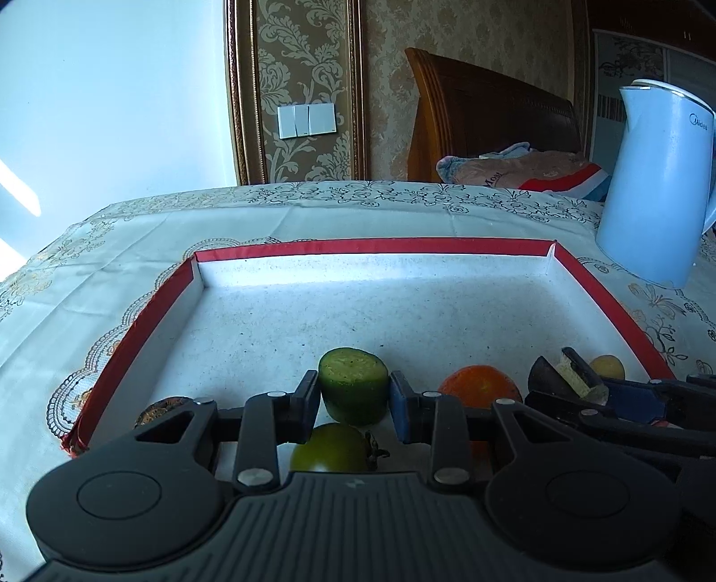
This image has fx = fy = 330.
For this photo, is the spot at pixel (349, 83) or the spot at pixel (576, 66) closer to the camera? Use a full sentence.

Of the spot at pixel (349, 83) and the spot at pixel (576, 66), the lower depth value goes to the spot at pixel (349, 83).

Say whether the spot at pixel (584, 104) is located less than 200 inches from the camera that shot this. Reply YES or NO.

YES

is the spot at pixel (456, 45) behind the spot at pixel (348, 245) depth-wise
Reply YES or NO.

YES

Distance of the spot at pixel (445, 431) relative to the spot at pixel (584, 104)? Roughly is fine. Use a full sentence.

The actual distance between the spot at pixel (584, 104) and the spot at pixel (445, 431) is close to 126 inches.

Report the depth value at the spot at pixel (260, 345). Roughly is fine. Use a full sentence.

The distance from the camera to the spot at pixel (260, 345) comes out to 8 inches.

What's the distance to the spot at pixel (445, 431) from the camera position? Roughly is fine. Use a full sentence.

From where the picture was taken, the spot at pixel (445, 431) is about 3 inches away.

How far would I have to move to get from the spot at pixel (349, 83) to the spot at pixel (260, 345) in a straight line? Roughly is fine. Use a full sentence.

distance from the spot at pixel (349, 83) to the spot at pixel (260, 345) is roughly 36 inches

